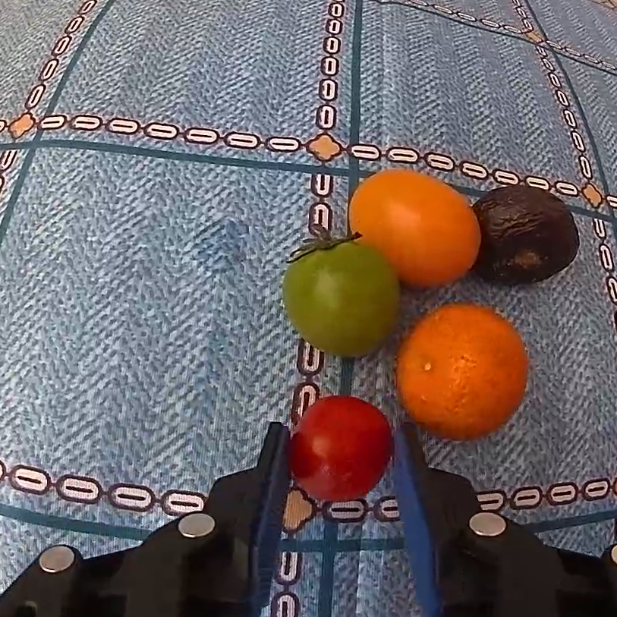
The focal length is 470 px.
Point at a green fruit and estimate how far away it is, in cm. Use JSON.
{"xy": [341, 288], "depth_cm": 12.3}
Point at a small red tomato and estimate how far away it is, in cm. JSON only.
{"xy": [341, 448], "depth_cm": 11.5}
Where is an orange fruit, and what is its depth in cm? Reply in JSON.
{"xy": [463, 363], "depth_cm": 11.8}
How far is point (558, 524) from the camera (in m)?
0.140
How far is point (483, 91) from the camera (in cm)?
20.1
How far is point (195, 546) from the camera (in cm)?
7.3
